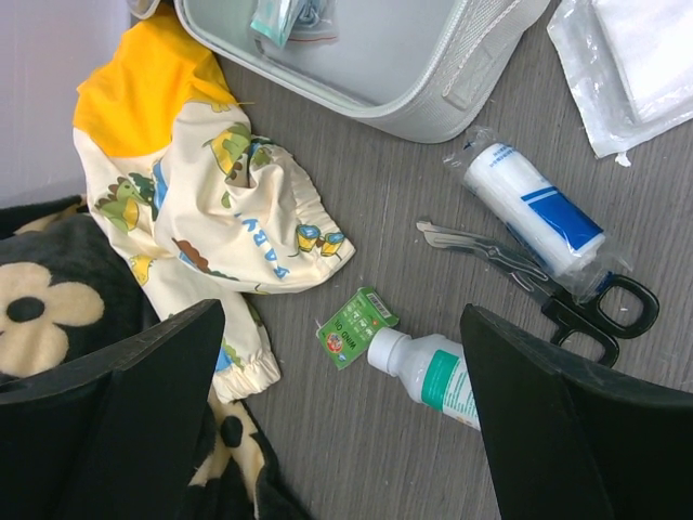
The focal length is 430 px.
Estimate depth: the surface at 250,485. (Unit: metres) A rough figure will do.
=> Somewhere near 0.38 metres.
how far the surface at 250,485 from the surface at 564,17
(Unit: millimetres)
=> About 423 millimetres, straight-line.
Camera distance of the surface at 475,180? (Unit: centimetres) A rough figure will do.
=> Depth: 25 centimetres.
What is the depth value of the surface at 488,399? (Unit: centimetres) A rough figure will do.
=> It's about 12 centimetres away.
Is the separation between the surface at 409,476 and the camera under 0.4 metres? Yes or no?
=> Yes.
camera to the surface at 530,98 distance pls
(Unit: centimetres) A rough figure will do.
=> The camera is 25 centimetres from the surface at 530,98.
